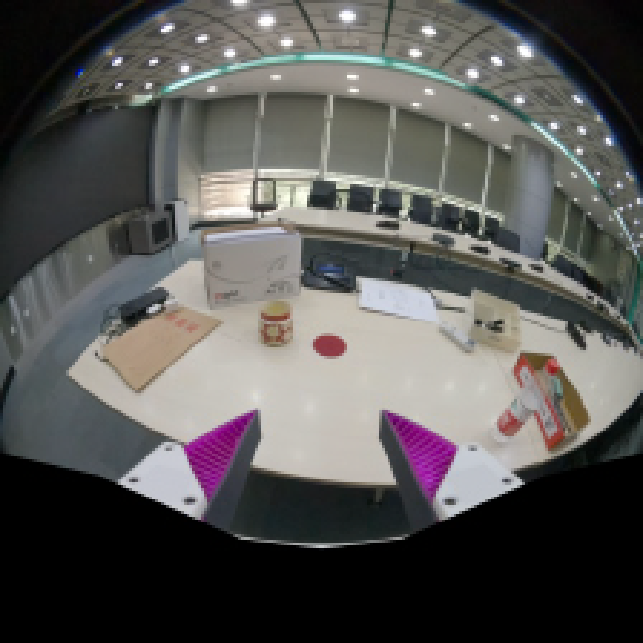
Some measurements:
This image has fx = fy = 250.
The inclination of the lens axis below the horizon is 34°.
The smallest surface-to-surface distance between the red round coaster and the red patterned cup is 61 millimetres.
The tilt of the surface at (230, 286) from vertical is 1°.
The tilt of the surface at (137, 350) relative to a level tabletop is 3°.
